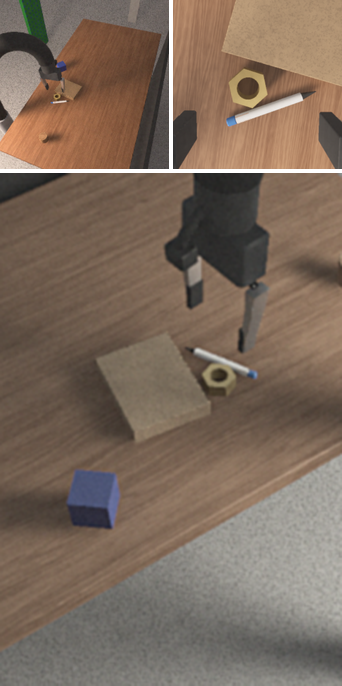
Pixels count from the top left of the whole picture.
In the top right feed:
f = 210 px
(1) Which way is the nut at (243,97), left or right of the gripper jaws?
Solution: left
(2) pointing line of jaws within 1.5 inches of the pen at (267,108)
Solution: yes
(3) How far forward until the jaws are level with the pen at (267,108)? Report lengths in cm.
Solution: 9 centimetres
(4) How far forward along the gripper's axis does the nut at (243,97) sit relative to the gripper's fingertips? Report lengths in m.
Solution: 0.09 metres
